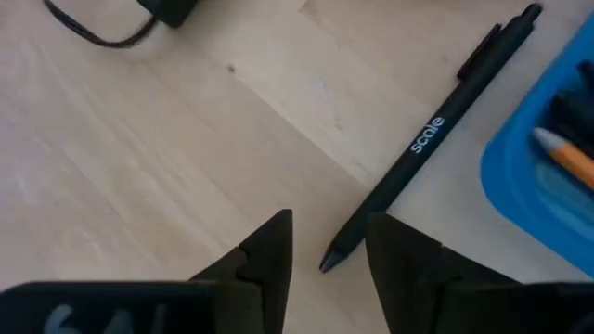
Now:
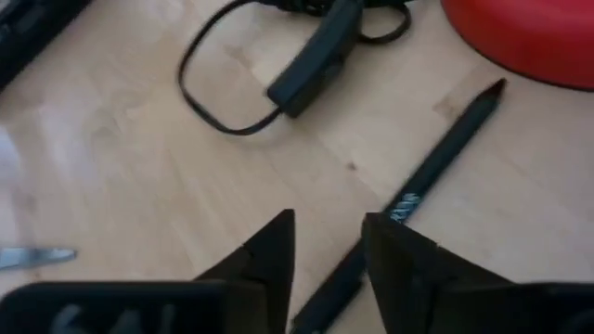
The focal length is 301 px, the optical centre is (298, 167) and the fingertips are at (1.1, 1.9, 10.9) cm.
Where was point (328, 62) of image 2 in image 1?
out of view
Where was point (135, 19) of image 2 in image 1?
out of view
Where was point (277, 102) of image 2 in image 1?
[150, 9]
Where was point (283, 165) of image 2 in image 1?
[170, 76]
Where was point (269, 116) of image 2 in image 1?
[146, 26]
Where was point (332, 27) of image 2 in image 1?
out of view
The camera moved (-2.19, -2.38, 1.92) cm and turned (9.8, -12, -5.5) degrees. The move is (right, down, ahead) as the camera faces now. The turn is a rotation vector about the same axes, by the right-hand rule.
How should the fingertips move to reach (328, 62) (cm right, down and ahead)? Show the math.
In image 1: out of view, so can't triangulate
Depth ~ 14.5 cm
Right of the camera = (x - centre x) * depth / focal length = (328 - 298) * 14.5 / 301 = 1.4 cm
Down from the camera = (y - centre y) * depth / focal length = (62 - 167) * 14.5 / 301 = -5.1 cm
Offset = (right, down, depth) - fingertips = (1.4, -5.1, 14.5) - (1.1, 1.9, 10.9) = (0.3, -7.0, 3.6) cm
Between the fingers? no
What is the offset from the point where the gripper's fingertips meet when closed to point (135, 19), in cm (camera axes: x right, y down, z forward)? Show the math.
In image 1: out of view, so can't triangulate
Depth ~ 24.8 cm
Right of the camera ~ -13.6 cm
Down from the camera ~ -12.4 cm
Offset = (right, down, depth) - fingertips = (-13.6, -12.4, 24.8) - (1.1, 1.9, 10.9) = (-14.7, -14.3, 13.9) cm
Between the fingers? no
